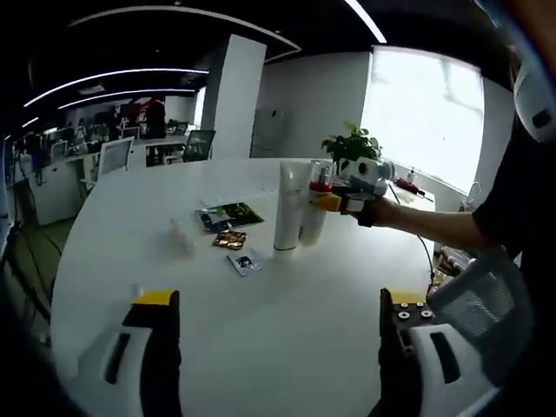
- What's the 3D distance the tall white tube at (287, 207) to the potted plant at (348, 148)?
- 86.0 centimetres
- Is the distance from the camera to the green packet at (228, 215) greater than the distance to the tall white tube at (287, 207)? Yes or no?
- yes
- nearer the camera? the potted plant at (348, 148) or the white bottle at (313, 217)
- the white bottle
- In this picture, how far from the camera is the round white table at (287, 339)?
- 19.5 centimetres
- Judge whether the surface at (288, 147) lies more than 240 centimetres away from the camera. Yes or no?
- yes
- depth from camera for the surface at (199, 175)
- 74.5 centimetres
